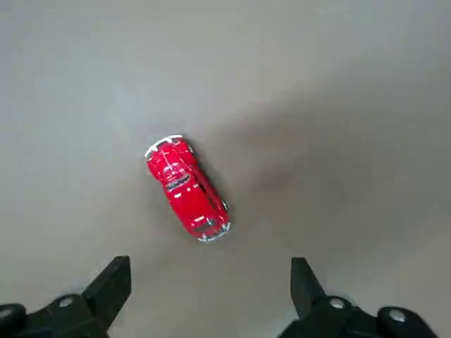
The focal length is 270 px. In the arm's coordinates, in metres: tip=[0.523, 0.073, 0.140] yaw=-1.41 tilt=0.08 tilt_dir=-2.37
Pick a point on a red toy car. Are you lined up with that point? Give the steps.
Red toy car: at (194, 201)
Going straight down, the gripper lands at: (214, 200)
Gap right in the picture ≈ -0.019 m
Gap up in the picture ≈ 0.003 m
Picture right, in the arm's axes = (cos(yaw), sin(yaw)) = (cos(-1.41), sin(-1.41)) = (0.160, -0.987)
Picture up, in the arm's axes = (-sin(yaw), cos(yaw)) = (0.987, 0.160)
Move = gap right * picture right + gap up * picture up = -0.019 * (0.160, -0.987) + 0.003 * (0.987, 0.160) = (0.000, 0.019) m
New position = tip + move = (0.523, 0.073) + (0.000, 0.019) = (0.523, 0.092) m
Distance to move = sqrt(0.000^2 + 0.019^2) = 0.019 m
Lined up (within 0.02 m)? 0.019 < 0.02, so yes
